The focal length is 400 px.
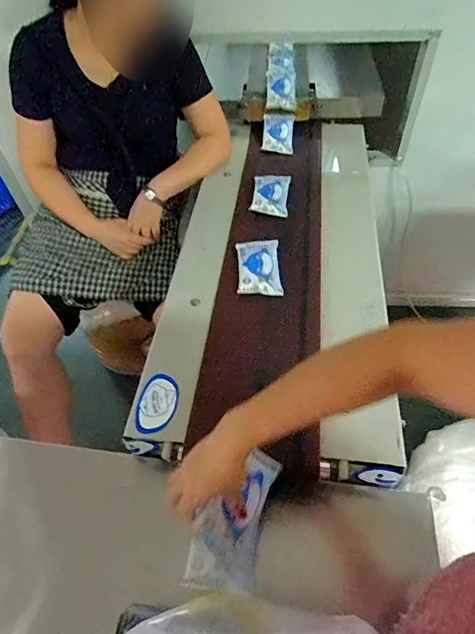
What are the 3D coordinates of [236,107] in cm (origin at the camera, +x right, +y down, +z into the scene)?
(-0.3, -55.2, 106.3)

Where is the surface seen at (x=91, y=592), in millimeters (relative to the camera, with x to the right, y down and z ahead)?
(-243, 457, 670)

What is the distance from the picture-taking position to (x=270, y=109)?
1047 mm

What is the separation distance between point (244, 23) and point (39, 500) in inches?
49.55

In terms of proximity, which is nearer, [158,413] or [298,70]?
[158,413]

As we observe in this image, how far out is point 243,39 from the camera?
111.7 centimetres

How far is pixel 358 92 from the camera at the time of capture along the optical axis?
1129mm

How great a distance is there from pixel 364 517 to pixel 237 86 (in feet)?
3.586

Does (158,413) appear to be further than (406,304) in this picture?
No

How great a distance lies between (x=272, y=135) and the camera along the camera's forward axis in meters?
1.027

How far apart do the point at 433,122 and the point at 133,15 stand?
0.794 m

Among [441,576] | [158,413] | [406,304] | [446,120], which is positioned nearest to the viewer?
[441,576]

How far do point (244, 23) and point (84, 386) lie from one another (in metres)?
1.123

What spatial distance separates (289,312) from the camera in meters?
0.739

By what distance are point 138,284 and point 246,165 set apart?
398mm

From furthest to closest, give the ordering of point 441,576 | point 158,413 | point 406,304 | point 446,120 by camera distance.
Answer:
1. point 406,304
2. point 446,120
3. point 158,413
4. point 441,576

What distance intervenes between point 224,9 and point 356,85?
0.428 m

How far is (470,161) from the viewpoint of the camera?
1.197 m

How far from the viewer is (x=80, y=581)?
0.669 m

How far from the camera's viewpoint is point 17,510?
662 millimetres

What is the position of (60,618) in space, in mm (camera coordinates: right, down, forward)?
(-280, 477, 639)

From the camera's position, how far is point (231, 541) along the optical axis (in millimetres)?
491

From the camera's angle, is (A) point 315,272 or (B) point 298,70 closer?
(A) point 315,272
